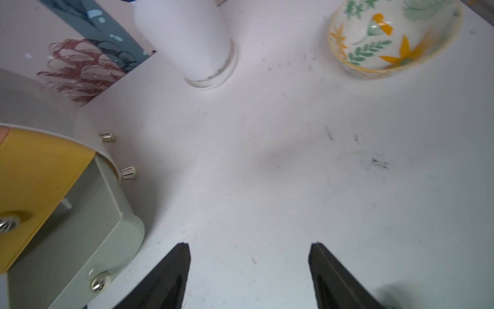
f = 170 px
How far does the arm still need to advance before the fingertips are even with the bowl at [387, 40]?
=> 21.5 centimeters
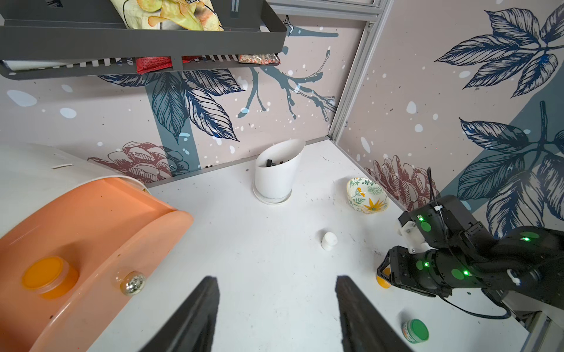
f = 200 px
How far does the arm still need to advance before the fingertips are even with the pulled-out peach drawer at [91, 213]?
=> 16.9 centimeters
